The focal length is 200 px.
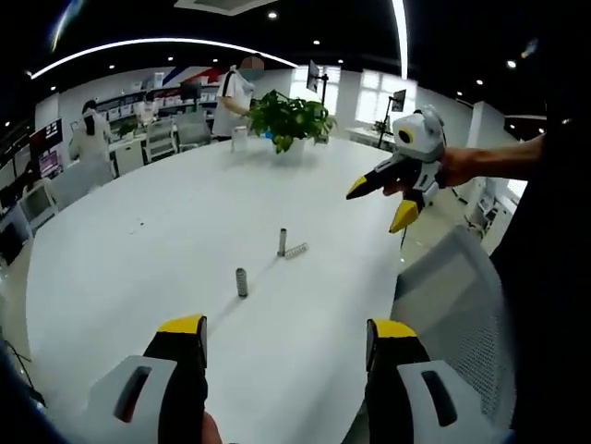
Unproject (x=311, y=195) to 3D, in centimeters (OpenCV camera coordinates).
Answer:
(6.4, -10.7, 59.5)

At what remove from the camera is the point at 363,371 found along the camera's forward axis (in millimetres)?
197

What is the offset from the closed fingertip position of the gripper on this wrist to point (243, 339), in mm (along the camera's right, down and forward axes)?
(-67, 88, 113)

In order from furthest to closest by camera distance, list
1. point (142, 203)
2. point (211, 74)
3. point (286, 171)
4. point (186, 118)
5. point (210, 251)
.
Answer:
1. point (211, 74)
2. point (186, 118)
3. point (286, 171)
4. point (142, 203)
5. point (210, 251)

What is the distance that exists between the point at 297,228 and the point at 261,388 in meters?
0.34

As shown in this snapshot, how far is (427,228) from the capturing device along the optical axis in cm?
200.4

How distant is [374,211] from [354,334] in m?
0.41

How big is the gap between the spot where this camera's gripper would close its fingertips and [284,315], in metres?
0.17

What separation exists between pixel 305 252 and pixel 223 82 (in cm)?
157.5

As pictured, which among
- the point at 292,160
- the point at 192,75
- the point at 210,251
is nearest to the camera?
the point at 210,251

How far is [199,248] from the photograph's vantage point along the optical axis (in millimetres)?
363

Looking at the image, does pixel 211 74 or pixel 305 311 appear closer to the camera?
pixel 305 311

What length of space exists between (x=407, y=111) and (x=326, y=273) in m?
5.83

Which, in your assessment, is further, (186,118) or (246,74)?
(186,118)

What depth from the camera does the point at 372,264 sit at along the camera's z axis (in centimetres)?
36.9

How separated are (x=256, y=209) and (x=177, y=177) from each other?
1.391 ft

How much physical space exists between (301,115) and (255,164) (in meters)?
0.29

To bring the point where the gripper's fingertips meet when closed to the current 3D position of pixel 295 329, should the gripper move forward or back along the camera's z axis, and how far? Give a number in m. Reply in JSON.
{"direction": "forward", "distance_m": 0.134}

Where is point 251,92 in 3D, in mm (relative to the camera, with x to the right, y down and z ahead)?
(-331, -1170, 1331)

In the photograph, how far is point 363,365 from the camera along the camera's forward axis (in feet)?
0.67

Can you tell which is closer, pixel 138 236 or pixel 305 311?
pixel 305 311

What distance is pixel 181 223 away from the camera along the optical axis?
1.391 feet

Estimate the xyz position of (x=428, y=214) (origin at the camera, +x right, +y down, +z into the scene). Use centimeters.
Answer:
(203.1, -24.0, 234.9)

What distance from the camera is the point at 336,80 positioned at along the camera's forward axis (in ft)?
14.79

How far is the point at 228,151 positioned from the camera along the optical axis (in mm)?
996

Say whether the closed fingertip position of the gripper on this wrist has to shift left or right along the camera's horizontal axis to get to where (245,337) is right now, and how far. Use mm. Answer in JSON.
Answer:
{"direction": "left", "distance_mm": 65}

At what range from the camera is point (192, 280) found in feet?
0.98
